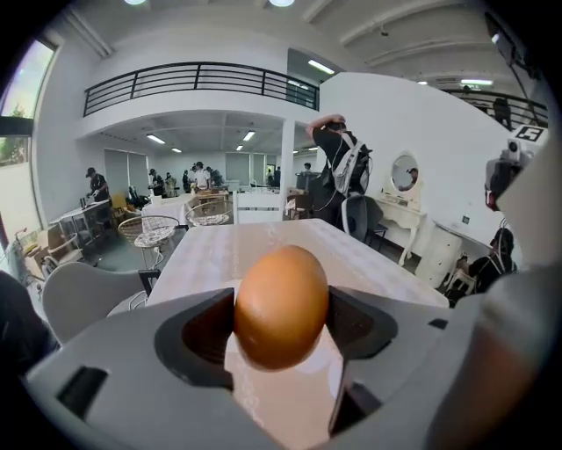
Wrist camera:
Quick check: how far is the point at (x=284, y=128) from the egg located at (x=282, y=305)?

about 11.8 ft

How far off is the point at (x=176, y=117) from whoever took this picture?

about 7.1 ft

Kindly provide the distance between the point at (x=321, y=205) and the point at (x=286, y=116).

about 9.4 ft

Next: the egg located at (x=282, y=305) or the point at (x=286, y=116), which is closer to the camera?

the egg located at (x=282, y=305)

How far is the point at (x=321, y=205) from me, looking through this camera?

about 4.0 ft

